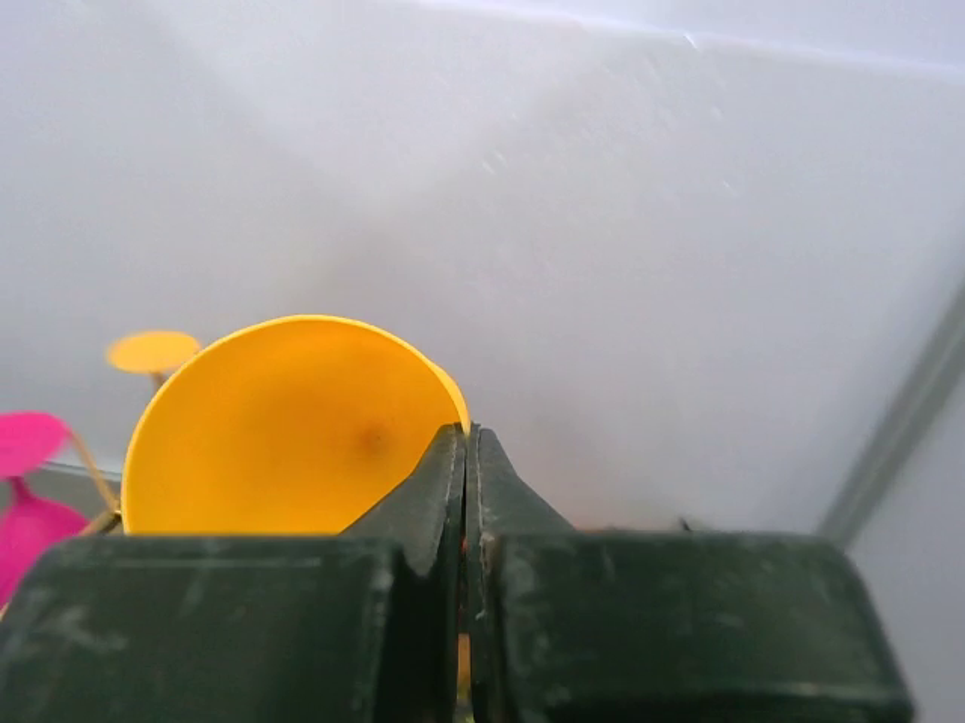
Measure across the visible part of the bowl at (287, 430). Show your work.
Real span: about 8.0 cm
Edges: (136, 424), (469, 424)
Span in pixels = 469 - 136 = 333 px
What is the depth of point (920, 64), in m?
0.45
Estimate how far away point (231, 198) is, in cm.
58.5
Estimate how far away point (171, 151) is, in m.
0.57
